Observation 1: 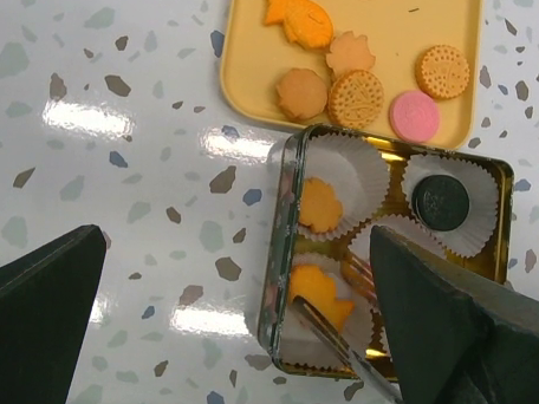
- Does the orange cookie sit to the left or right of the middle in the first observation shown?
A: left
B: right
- B
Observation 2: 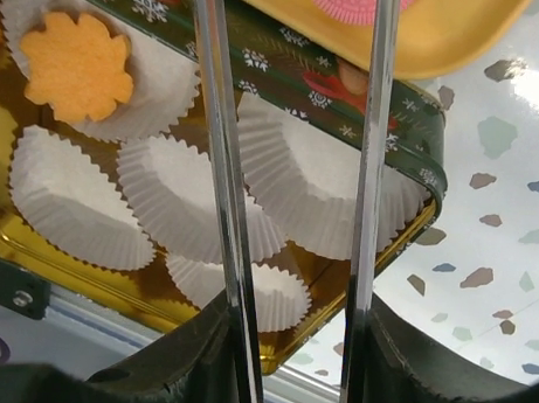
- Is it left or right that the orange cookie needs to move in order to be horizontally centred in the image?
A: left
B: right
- B
